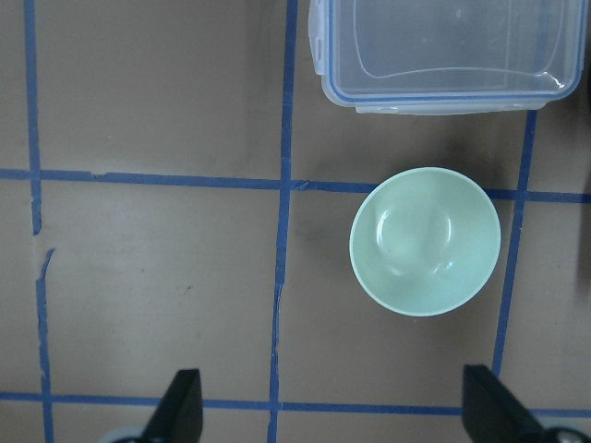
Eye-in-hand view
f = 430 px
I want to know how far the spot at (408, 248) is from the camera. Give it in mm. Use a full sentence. In this image, the depth of the spot at (408, 248) is roughly 444 mm.
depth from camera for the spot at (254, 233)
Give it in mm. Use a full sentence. The camera depth at the spot at (254, 233) is 440 mm.
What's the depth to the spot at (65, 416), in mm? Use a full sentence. The spot at (65, 416) has a depth from the camera of 473 mm.
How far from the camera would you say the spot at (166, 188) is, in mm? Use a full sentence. The spot at (166, 188) has a depth from the camera of 431 mm.
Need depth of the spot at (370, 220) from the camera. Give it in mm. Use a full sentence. The camera is separated from the spot at (370, 220) by 431 mm.
